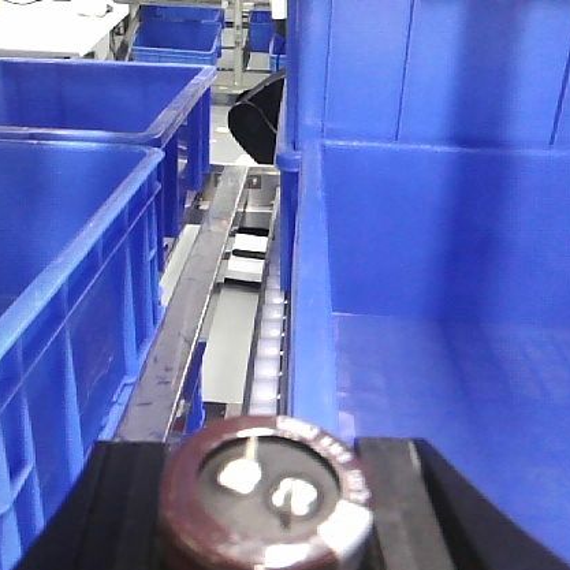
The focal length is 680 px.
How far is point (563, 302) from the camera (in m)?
0.614
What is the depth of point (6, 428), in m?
0.306
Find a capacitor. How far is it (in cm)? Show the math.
Location: (265, 498)
Edges: (161, 536), (367, 536)
Size in pixels = 367 - 161 = 206 px
Actual size ~ 2.6 cm
Distance = focal length * actual size / size in pixels = 680 * 2.6 / 206 = 8.6 cm
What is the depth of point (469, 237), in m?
0.597
